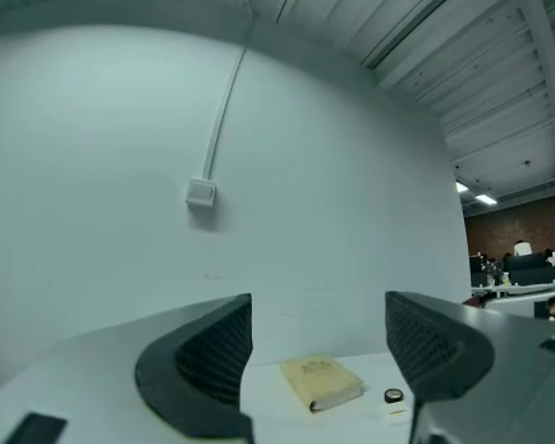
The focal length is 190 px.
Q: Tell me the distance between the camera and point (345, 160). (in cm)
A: 90.0 centimetres.
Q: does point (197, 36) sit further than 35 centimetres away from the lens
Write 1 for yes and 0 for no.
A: 1
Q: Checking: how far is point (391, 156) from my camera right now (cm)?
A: 102.6 centimetres.
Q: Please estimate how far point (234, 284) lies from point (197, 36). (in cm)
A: 123.0 centimetres.
